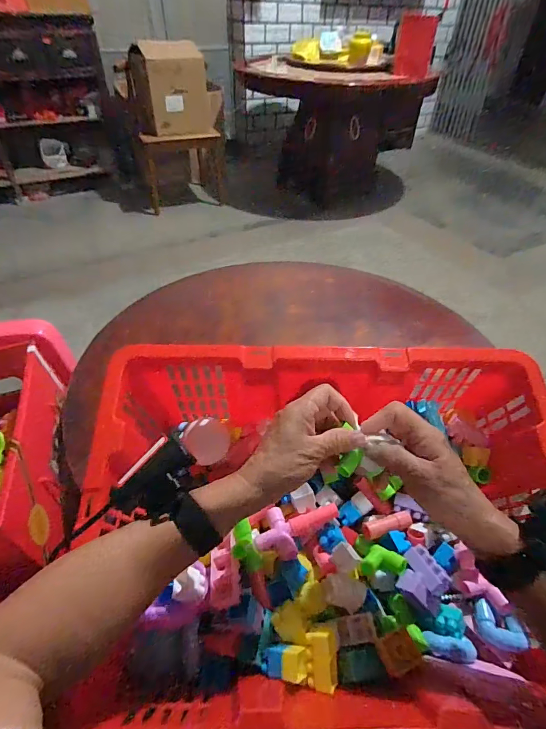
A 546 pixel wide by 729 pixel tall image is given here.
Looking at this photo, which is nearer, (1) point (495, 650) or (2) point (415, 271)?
(1) point (495, 650)

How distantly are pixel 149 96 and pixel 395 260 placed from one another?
4.853 feet

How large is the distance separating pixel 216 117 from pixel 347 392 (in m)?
2.350

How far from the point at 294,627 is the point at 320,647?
0.031 meters

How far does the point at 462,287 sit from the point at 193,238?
1430 mm

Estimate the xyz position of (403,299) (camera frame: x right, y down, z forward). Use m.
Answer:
(0.285, -0.140, 0.846)

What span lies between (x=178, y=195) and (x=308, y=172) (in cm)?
81.5

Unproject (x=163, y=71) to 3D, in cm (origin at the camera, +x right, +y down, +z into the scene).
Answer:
(-50.2, -134.5, 186.6)

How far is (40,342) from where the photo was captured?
716mm

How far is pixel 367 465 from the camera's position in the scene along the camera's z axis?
346mm

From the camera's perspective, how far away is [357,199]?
2.524 metres

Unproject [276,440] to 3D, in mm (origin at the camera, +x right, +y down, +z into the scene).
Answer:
(3, 65, 321)

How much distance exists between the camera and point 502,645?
362mm

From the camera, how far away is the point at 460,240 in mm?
2167

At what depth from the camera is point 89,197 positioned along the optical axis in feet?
7.523

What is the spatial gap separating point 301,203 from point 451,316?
199.0 cm

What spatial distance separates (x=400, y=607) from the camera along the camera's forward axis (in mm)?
393

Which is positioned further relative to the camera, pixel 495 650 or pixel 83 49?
pixel 83 49

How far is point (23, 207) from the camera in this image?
7.409 ft

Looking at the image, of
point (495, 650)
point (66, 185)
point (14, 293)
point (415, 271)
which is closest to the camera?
point (495, 650)

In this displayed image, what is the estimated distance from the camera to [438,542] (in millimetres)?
413

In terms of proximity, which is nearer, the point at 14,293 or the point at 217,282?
the point at 217,282

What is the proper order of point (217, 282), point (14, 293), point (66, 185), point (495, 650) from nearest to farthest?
point (495, 650) < point (217, 282) < point (14, 293) < point (66, 185)
